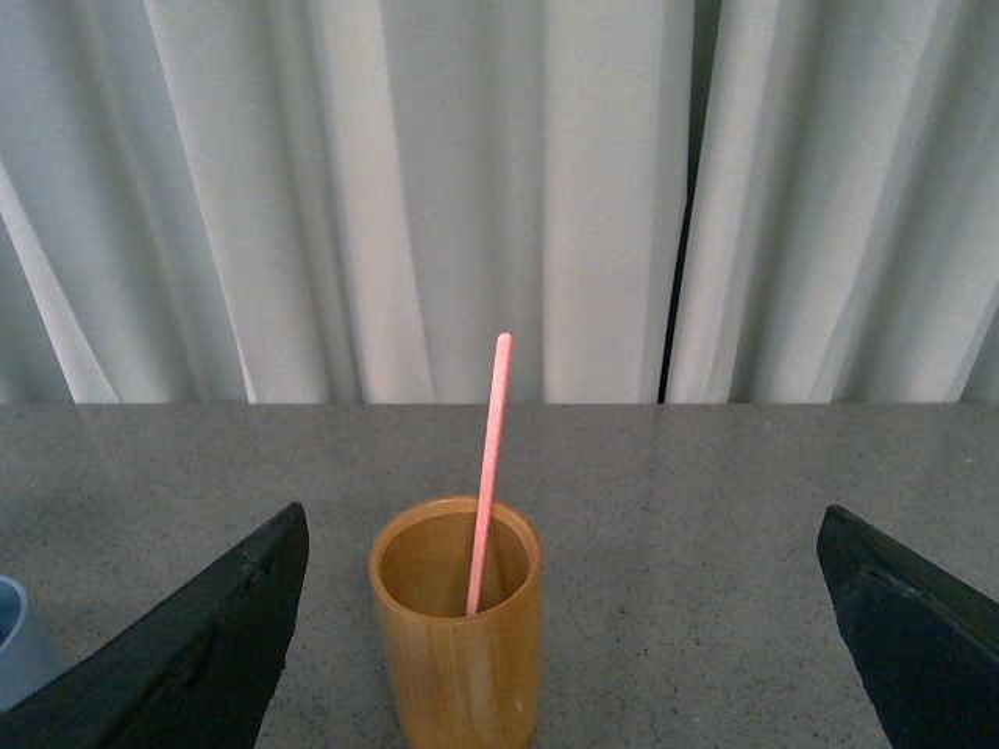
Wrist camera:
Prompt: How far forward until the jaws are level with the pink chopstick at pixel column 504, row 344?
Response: 0.201 meters along the approach axis.

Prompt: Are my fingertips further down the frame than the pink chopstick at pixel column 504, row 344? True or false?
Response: True.

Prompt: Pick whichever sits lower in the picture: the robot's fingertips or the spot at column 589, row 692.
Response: The spot at column 589, row 692 is lower in the picture.

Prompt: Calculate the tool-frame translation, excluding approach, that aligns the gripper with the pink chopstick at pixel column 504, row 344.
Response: Move the gripper 0.006 meters to the left and 0.068 meters down.

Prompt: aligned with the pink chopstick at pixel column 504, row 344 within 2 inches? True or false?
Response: False

